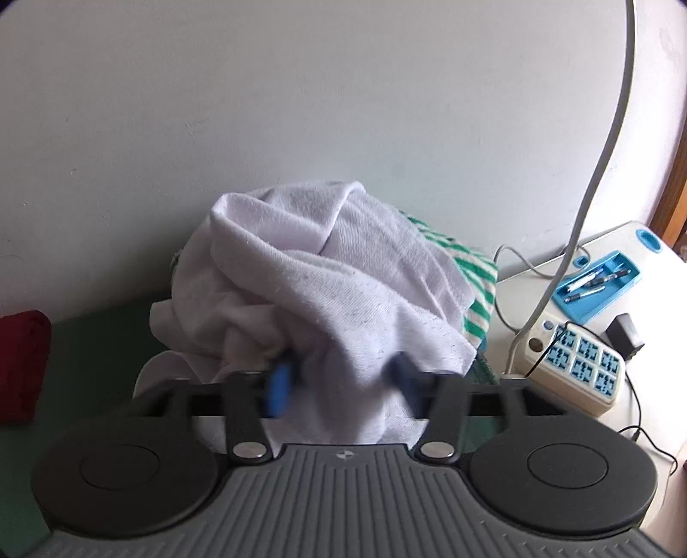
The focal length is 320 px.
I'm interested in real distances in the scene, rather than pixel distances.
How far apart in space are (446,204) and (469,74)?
0.580 feet

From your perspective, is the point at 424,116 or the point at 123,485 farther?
the point at 424,116

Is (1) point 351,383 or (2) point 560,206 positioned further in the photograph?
(2) point 560,206

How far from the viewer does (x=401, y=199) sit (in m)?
0.38

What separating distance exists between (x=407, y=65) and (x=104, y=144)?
327mm

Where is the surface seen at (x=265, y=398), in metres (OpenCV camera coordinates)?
(-0.022, 0.034, 0.086)

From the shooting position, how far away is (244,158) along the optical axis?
0.980ft

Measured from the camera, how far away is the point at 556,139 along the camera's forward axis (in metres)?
0.37

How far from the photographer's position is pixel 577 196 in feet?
1.51

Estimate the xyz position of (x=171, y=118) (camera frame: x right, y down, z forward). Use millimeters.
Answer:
(-168, -158, 248)

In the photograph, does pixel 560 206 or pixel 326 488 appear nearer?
pixel 326 488

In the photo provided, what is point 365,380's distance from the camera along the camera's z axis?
116mm

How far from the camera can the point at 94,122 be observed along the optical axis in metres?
0.22

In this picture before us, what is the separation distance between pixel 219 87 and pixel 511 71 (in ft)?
1.12

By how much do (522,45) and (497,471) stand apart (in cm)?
44.8

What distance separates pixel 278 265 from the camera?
0.13 meters

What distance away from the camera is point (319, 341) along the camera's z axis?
123 millimetres

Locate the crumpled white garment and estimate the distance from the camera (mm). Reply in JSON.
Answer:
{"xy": [326, 292], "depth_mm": 125}
